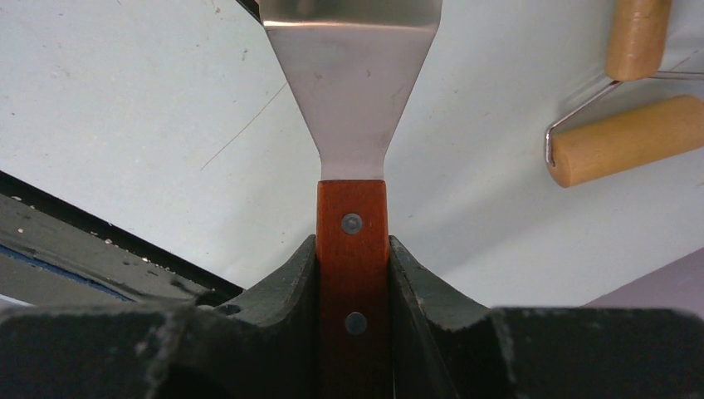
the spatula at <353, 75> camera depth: 103 millimeters
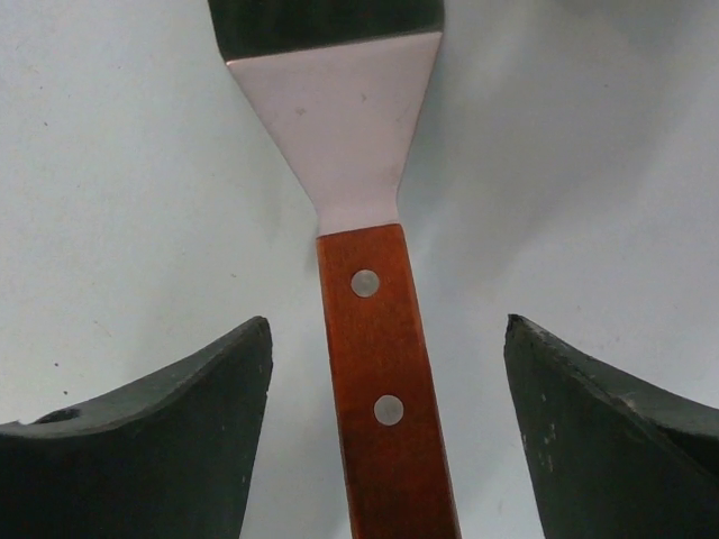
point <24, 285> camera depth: 168 millimeters
